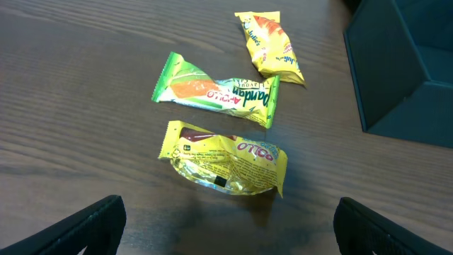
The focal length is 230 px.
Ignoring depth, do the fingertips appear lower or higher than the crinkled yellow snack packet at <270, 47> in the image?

The fingertips are lower in the image.

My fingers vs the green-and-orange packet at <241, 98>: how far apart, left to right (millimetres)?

It's 13 millimetres to the right.

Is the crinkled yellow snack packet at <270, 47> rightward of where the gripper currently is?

yes

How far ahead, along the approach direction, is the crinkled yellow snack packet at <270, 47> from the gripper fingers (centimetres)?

Something like 21 centimetres.

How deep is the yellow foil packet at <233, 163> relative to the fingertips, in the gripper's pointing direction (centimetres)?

Approximately 8 centimetres.

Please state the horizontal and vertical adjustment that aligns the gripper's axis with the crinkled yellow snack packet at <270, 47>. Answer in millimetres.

It's 48 millimetres to the right and 39 millimetres up in the gripper's frame.

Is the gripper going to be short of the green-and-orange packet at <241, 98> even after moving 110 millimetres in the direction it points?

yes

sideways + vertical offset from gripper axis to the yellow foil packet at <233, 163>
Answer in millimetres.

The alignment correction needed for the yellow foil packet at <233, 163> in the gripper frame is 5 millimetres to the right and 35 millimetres down.

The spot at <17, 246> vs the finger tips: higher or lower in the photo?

The spot at <17, 246> is lower in the photo.

